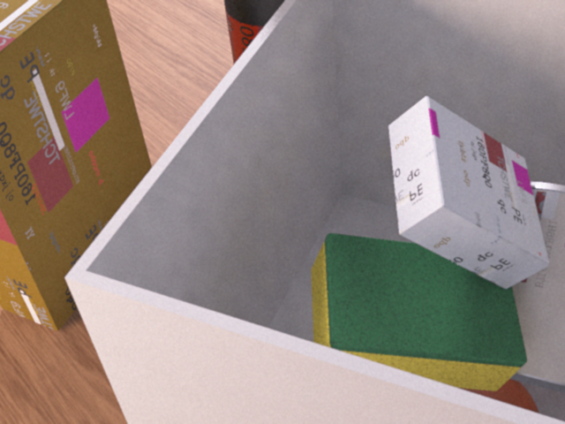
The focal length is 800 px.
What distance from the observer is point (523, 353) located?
407 millimetres

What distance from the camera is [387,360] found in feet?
1.312

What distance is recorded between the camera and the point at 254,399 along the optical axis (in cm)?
35.0

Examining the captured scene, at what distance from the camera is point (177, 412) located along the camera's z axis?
15.53 inches

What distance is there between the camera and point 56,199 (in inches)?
22.04

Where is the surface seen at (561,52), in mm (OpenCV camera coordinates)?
(175, -100, 504)

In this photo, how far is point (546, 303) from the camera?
0.433m

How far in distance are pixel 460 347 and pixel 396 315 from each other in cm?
3.5

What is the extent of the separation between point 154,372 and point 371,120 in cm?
30.3

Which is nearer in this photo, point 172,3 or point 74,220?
point 74,220

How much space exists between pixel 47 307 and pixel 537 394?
34.8 cm

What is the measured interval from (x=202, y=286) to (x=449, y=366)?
14.7 centimetres

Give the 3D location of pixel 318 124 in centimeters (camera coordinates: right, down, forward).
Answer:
(2.6, -6.4, 58.1)

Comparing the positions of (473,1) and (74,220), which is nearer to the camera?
(473,1)

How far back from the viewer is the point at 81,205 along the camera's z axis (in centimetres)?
58.8

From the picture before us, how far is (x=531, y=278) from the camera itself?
1.436ft
